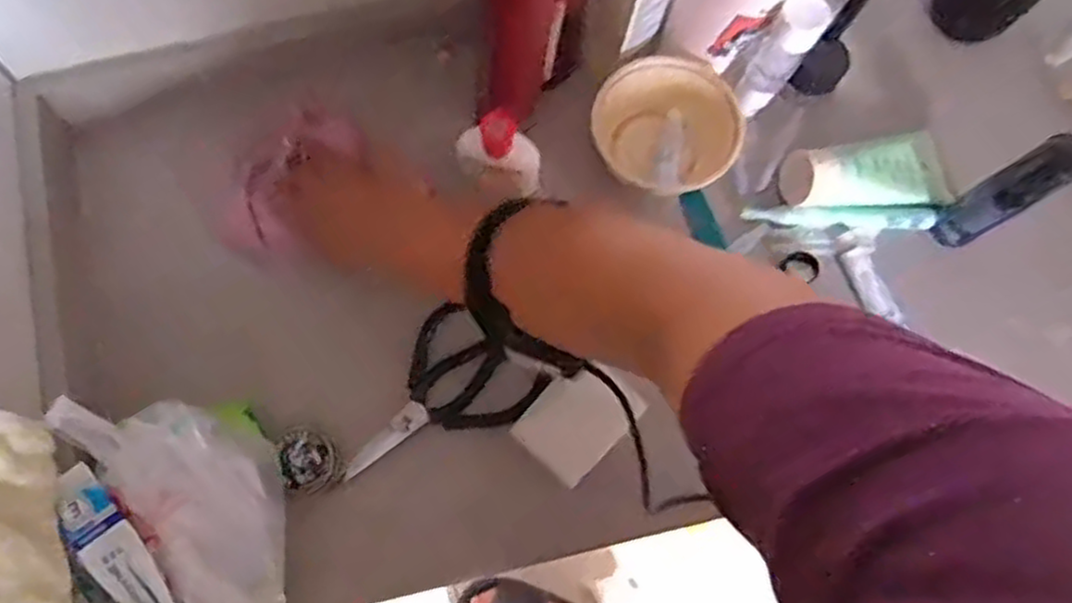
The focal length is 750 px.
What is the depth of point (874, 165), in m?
0.580
